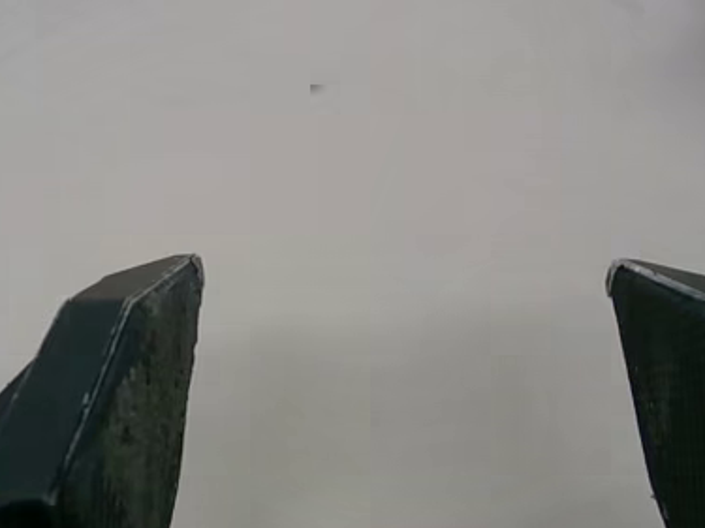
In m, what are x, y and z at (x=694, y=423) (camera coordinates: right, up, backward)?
(0.035, -0.017, -0.074)

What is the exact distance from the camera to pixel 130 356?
68mm

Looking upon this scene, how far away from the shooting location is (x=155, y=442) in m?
0.07

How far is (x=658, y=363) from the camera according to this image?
0.08 metres

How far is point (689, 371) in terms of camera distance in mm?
76

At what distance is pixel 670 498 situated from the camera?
3.15 inches

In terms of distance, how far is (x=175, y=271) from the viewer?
8.7 centimetres

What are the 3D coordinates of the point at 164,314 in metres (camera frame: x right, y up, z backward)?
(-0.020, -0.006, -0.080)

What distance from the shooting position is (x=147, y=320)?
0.242ft

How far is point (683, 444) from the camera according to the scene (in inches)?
3.02

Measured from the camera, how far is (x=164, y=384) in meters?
0.08
